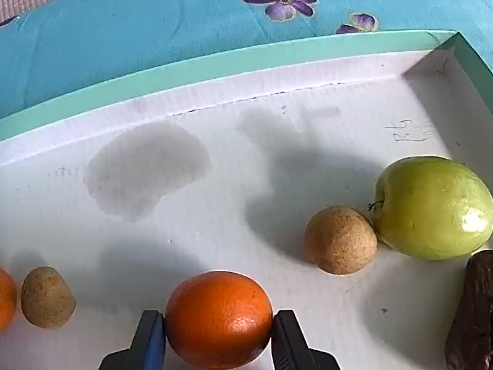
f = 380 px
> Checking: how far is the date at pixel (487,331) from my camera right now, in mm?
approximately 98 mm
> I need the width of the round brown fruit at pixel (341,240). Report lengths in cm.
approximately 2.6 cm
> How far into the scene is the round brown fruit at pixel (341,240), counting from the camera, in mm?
approximately 124 mm
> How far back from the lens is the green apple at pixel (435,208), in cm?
approximately 11.1 cm
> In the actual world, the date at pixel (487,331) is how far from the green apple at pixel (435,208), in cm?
approximately 4.6 cm
